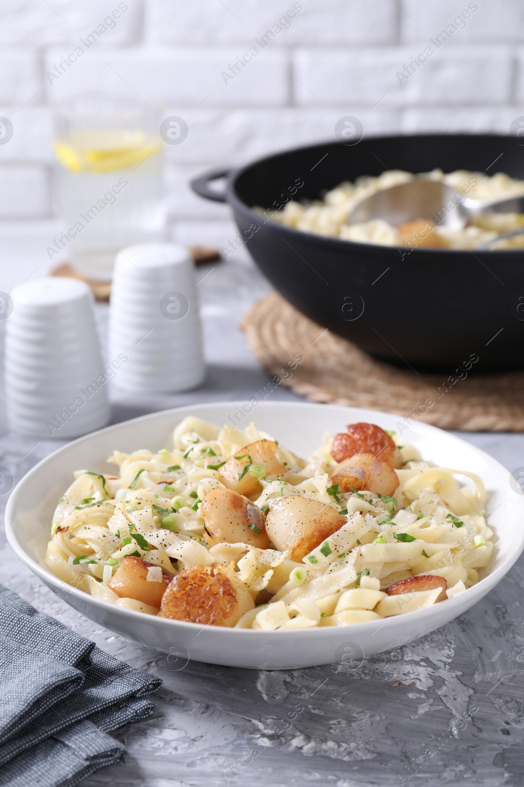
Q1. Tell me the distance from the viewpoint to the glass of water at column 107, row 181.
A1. 85.4 centimetres

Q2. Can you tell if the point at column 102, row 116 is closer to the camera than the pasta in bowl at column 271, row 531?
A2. No

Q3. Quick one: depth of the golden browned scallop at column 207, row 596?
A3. 45.3 centimetres

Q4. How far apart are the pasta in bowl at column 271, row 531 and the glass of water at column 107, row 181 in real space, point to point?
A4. 42.9 centimetres

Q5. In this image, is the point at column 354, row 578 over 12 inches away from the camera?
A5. Yes

